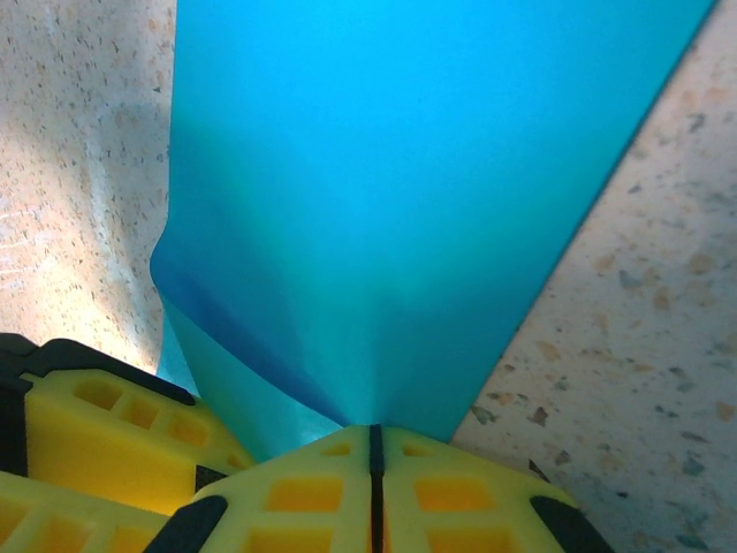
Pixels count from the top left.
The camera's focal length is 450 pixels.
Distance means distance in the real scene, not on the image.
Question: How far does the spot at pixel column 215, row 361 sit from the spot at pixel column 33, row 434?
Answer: About 0.042 m

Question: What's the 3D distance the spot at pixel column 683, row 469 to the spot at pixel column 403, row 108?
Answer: About 0.064 m

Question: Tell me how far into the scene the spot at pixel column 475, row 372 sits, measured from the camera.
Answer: About 0.075 m

